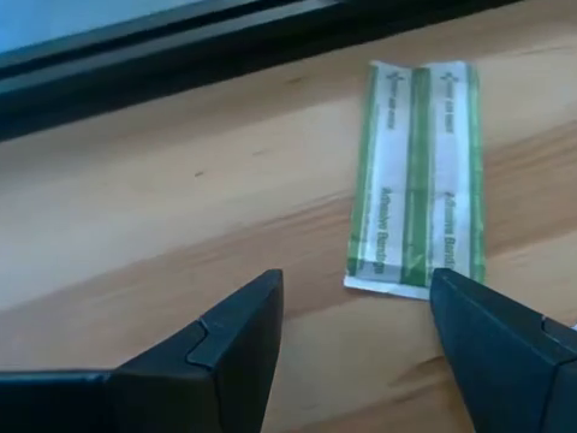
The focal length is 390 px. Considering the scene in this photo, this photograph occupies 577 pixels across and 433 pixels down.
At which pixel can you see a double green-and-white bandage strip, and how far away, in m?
(417, 175), 0.128 m

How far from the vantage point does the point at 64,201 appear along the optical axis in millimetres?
146

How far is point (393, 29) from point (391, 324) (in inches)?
4.57

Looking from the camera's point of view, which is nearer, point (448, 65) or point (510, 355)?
point (510, 355)

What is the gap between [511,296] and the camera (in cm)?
10.8

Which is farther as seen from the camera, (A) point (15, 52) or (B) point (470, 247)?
(A) point (15, 52)

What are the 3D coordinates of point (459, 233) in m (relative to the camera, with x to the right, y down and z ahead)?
(0.054, 0.005, 0.118)

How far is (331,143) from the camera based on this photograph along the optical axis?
0.14 m

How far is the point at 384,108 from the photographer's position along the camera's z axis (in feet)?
0.46

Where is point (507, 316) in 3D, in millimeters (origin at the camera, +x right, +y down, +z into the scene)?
(42, 19, 71)

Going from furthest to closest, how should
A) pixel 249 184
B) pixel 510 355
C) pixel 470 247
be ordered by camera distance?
pixel 249 184 > pixel 470 247 > pixel 510 355

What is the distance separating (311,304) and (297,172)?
0.151 ft

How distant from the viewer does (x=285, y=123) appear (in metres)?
0.14

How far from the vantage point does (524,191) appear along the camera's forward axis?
0.395 ft

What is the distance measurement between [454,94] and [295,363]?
0.357ft

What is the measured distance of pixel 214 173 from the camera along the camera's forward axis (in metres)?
0.14

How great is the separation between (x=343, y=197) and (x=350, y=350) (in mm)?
48

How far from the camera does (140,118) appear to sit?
156 mm
